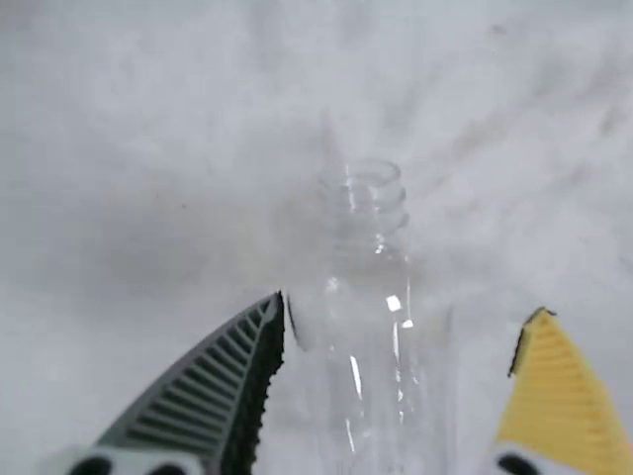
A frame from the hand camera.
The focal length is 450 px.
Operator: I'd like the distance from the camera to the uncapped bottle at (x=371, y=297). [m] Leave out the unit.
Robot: 0.139
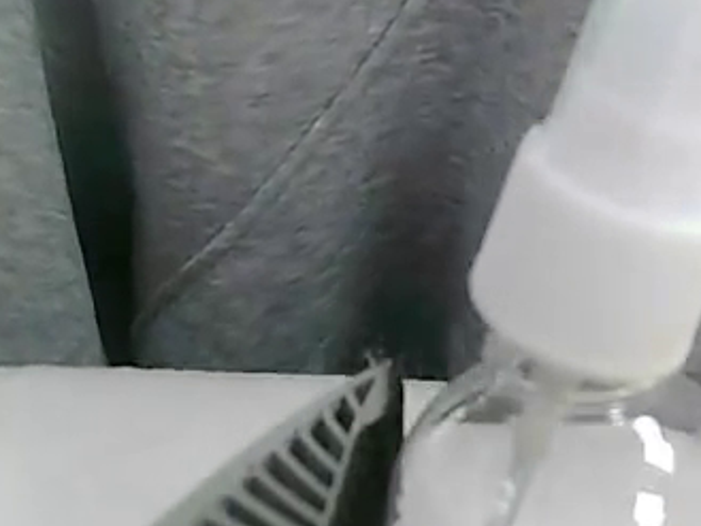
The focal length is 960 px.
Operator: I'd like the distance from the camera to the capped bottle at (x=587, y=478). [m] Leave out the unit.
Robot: 0.100
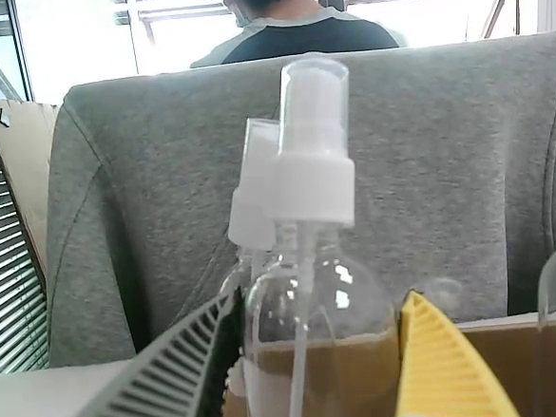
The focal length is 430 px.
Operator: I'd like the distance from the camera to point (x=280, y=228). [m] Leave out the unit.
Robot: 0.107
